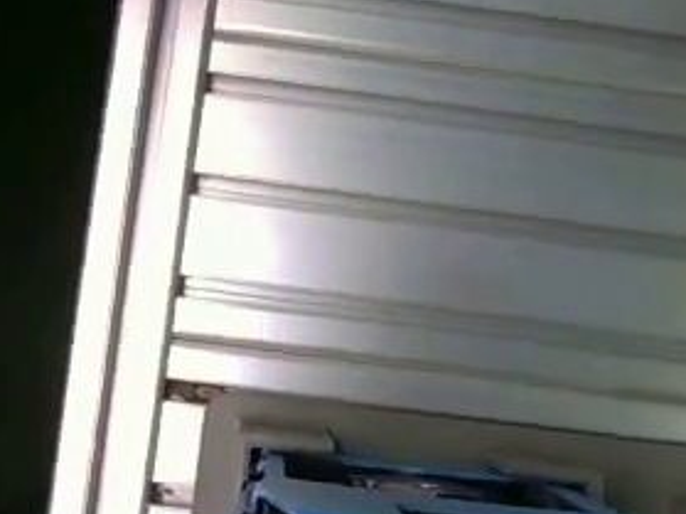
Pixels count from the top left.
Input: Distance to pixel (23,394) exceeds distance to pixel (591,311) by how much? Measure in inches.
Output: 31
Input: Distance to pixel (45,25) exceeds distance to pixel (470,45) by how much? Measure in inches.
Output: 33
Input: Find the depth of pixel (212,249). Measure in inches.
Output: 15
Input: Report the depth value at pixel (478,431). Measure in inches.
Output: 15
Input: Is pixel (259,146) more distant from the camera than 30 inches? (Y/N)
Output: N
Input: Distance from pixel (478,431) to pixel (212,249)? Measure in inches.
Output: 5
